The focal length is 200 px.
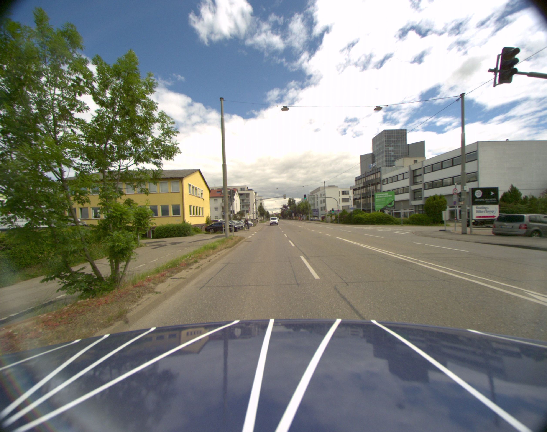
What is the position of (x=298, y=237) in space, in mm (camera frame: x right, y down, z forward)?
(2038, 1807, 16578)

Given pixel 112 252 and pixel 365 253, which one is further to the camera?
pixel 365 253

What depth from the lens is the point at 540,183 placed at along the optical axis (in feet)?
111

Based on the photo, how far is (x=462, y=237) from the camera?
43.5 ft

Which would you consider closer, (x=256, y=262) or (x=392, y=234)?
(x=256, y=262)

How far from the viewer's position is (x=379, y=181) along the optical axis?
5941 centimetres

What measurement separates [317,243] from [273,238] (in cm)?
518

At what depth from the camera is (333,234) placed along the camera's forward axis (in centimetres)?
1721

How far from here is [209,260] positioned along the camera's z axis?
769 cm

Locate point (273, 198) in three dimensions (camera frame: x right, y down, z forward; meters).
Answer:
(-0.08, -3.64, 41.19)

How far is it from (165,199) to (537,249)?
3299 cm

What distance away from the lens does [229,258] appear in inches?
346

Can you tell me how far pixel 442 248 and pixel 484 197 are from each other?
9.01m

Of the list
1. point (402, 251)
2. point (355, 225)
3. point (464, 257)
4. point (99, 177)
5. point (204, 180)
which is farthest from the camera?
point (204, 180)

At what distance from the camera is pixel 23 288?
7185 millimetres

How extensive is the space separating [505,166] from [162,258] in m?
51.5

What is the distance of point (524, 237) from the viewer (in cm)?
1152

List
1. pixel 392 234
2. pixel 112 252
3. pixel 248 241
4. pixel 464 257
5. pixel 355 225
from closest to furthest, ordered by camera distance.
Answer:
1. pixel 112 252
2. pixel 464 257
3. pixel 248 241
4. pixel 392 234
5. pixel 355 225

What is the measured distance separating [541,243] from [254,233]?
20574 mm

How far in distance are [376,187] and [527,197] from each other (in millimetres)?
29399

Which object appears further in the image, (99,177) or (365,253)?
(365,253)

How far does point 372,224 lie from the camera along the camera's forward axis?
32085mm

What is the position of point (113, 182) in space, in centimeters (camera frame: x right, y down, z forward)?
(-373, -78, 459)
